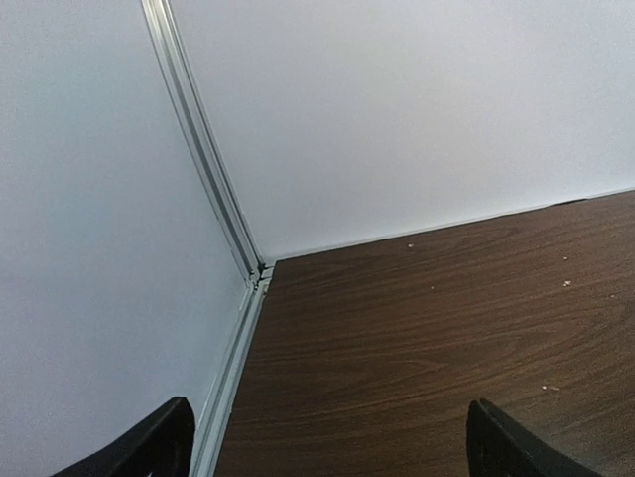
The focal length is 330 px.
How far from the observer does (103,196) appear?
0.830 ft

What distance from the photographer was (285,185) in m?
0.486

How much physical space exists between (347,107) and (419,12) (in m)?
0.169

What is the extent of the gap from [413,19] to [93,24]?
0.384 meters

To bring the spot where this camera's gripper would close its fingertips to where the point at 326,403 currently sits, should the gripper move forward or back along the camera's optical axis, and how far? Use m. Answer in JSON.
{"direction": "forward", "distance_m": 0.172}

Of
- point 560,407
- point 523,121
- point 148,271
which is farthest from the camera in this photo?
point 523,121

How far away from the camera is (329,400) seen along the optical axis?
0.268 m

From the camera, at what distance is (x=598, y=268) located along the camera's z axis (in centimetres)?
29.6

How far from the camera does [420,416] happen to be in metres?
0.232

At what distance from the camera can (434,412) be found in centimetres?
23.0

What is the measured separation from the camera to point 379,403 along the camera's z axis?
0.828ft

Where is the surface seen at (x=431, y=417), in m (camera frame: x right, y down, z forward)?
(0.082, 0.132, 0.228)

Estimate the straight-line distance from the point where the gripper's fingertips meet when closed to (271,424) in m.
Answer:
0.198

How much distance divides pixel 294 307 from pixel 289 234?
0.525 ft

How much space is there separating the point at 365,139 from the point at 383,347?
28.1 cm

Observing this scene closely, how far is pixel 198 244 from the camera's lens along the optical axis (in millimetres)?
412

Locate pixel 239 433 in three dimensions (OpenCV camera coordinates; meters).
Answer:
(-0.075, 0.162, 0.255)

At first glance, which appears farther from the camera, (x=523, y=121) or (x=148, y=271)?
(x=523, y=121)

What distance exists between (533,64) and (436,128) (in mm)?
184

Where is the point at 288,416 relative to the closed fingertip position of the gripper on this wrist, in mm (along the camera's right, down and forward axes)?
(-33, 93, 169)

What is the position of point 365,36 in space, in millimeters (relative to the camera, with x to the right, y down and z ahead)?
(53, -278, 378)

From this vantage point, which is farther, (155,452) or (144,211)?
(144,211)

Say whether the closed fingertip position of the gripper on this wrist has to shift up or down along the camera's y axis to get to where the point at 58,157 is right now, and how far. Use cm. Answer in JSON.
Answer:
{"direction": "up", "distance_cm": 12.5}

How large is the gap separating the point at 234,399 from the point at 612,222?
535mm

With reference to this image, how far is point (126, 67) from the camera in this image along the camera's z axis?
11.65 inches

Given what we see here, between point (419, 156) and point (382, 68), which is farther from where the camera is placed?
point (419, 156)

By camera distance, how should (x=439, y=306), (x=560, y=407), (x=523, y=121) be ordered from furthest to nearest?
(x=523, y=121) > (x=439, y=306) > (x=560, y=407)
